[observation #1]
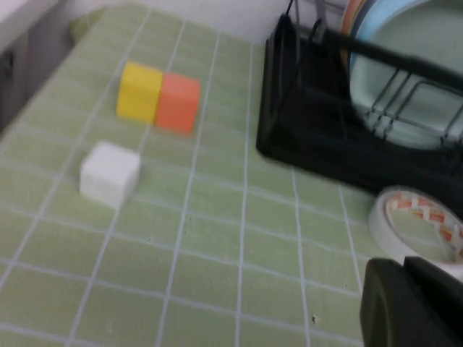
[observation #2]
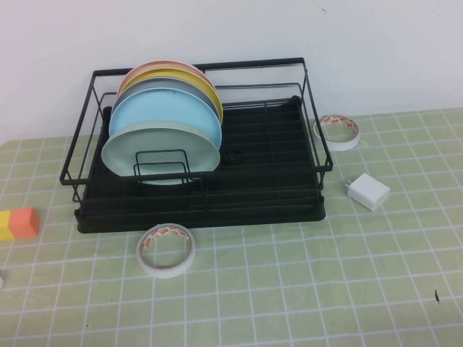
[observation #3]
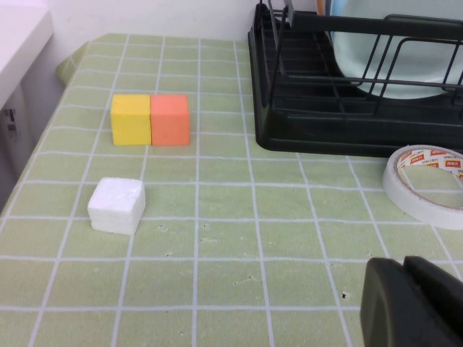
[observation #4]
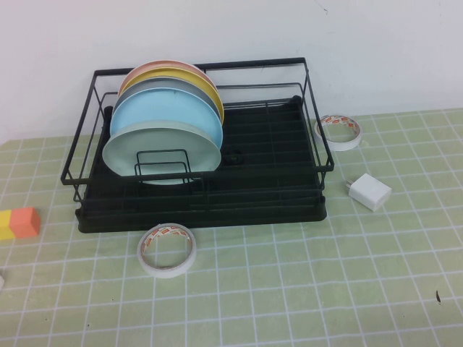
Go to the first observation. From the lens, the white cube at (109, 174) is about 12.7 inches away.
